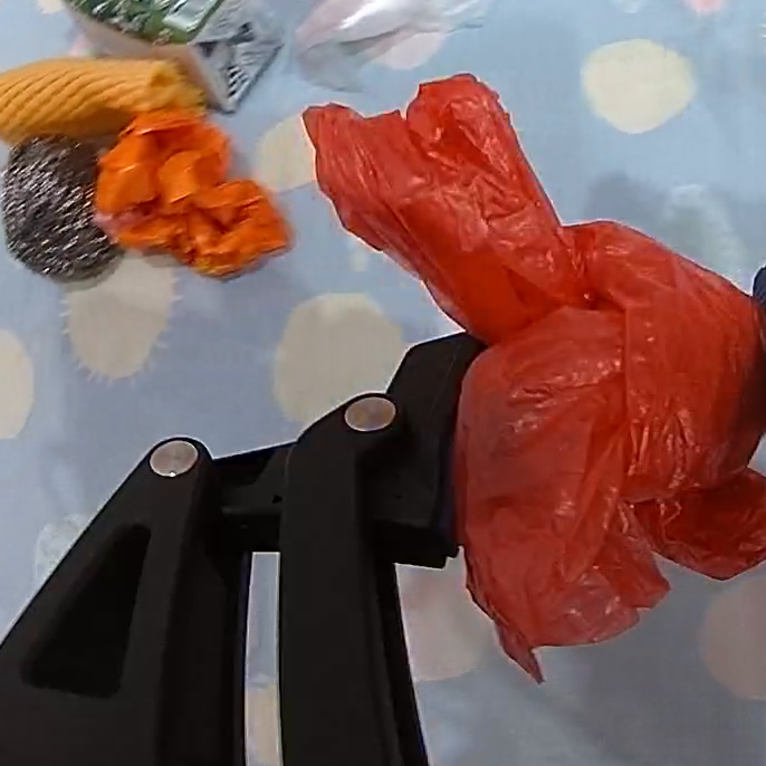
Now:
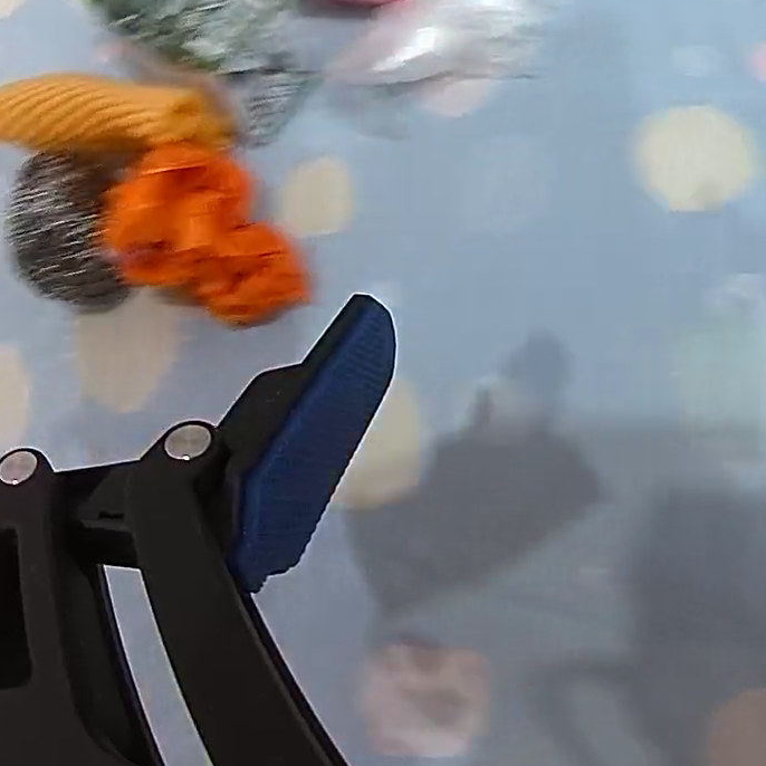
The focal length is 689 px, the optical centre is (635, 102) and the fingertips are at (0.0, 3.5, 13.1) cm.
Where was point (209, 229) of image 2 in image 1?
[193, 184]
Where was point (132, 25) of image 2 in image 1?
[105, 11]
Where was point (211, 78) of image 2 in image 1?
[186, 49]
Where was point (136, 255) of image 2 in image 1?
[126, 218]
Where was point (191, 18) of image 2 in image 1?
out of view
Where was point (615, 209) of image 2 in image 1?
[563, 138]
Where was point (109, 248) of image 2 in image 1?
[101, 214]
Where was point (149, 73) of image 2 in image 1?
[125, 51]
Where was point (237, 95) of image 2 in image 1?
[210, 64]
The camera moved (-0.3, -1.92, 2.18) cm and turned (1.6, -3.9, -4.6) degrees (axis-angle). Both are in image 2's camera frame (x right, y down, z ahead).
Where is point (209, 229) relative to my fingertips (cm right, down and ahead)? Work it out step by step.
Match in image 1: (193, 184)
Lens distortion: too large to triangulate
Depth by eye ≈ 19.3 cm
Right of the camera ≈ -14.0 cm
Down from the camera ≈ 4.2 cm
From the fingertips = (right, down, depth) - fingertips = (-14.0, 4.2, 19.3) - (0.0, 3.5, 13.1) = (-14.0, 0.7, 6.2) cm
Between the fingers? no
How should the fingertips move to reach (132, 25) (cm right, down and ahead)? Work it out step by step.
Match in image 1: (105, 11)
Lens distortion: too large to triangulate
Depth by eye ≈ 23.3 cm
Right of the camera ≈ -21.3 cm
Down from the camera ≈ -3.3 cm
From the fingertips = (right, down, depth) - fingertips = (-21.3, -3.3, 23.3) - (0.0, 3.5, 13.1) = (-21.3, -6.8, 10.2) cm
Between the fingers? no
